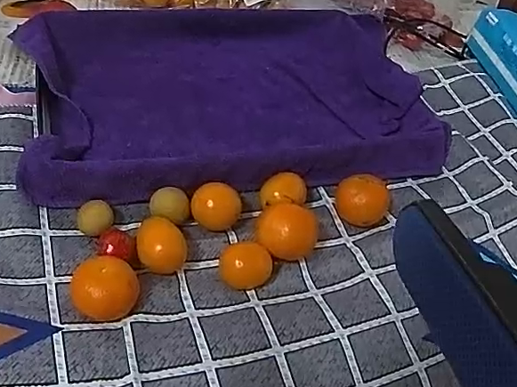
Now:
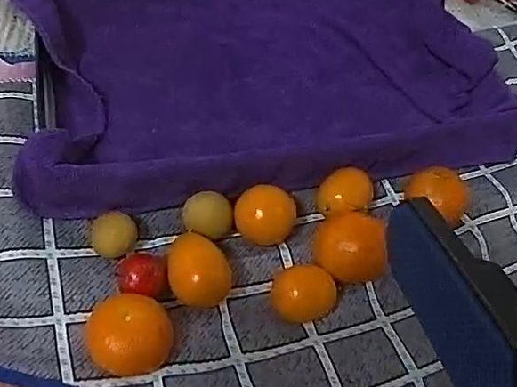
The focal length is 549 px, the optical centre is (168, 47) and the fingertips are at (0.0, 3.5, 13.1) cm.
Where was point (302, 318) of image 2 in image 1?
[244, 285]
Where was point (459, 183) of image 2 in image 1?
[384, 189]
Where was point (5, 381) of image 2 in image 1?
[5, 322]
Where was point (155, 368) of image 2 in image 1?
[124, 316]
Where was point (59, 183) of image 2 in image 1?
[52, 175]
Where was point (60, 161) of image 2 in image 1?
[54, 157]
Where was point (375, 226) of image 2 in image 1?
[307, 215]
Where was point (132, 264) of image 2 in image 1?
[108, 237]
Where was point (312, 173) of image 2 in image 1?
[257, 176]
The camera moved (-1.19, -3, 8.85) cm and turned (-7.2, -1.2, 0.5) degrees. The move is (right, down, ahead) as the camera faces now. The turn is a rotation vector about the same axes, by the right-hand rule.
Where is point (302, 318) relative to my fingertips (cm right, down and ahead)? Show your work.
In image 1: (244, 285)
Lens distortion: too large to triangulate
Depth by eye ≈ 24.6 cm
Right of the camera ≈ 6.7 cm
Down from the camera ≈ 13.6 cm
Offset = (right, down, depth) − fingertips = (6.7, 13.6, 24.6) − (0.0, 3.5, 13.1) = (6.7, 10.1, 11.5) cm
Between the fingers? no
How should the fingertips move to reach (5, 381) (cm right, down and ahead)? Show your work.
In image 1: (5, 322)
Lens distortion: too large to triangulate
Depth by eye ≈ 21.2 cm
Right of the camera ≈ -7.5 cm
Down from the camera ≈ 15.5 cm
Offset = (right, down, depth) − fingertips = (-7.5, 15.5, 21.2) − (0.0, 3.5, 13.1) = (-7.5, 12.0, 8.1) cm
Between the fingers? no
